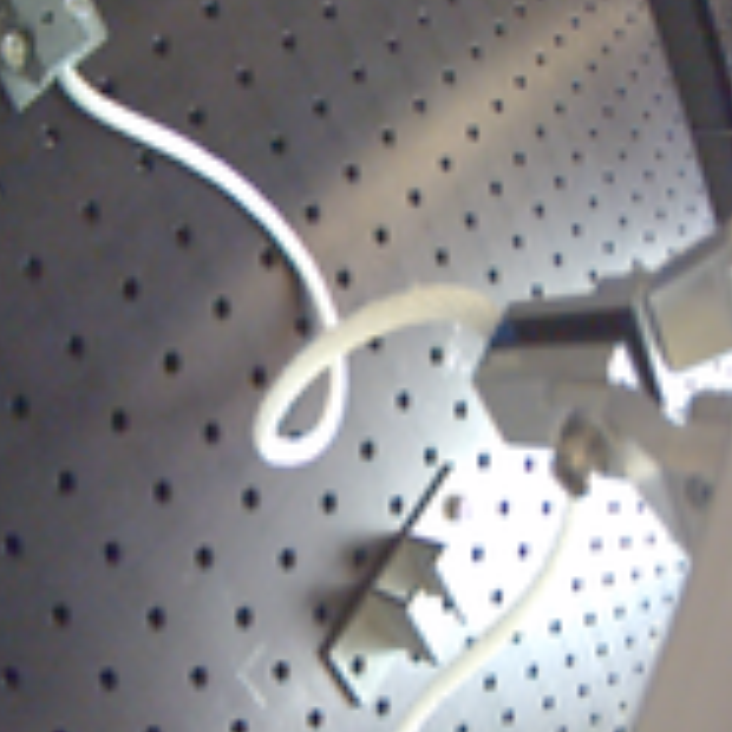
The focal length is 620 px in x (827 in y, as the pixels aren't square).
What's the range from the camera to the spot at pixel (126,374)?
A: 12 inches
B: 8 inches
B
Let me know whether the spot at pixel (380,451) is farther from the camera than 20 inches.
A: Yes
B: No
B
Where along the depth axis is the spot at pixel (168,658), counting from the camera?
A: 4 inches
B: 30 inches
C: 16 inches
D: 8 inches
D
How far away from the viewer does the spot at pixel (227,522) sit?
A: 6 inches
B: 14 inches
C: 9 inches
C
Relative to the camera, is the spot at pixel (121,569) farther off than the spot at pixel (392,121)?
A: No
B: Yes
A
Distance between the spot at pixel (121,569) and the spot at pixel (126,374) please
A: 2 inches
B: 4 inches
A
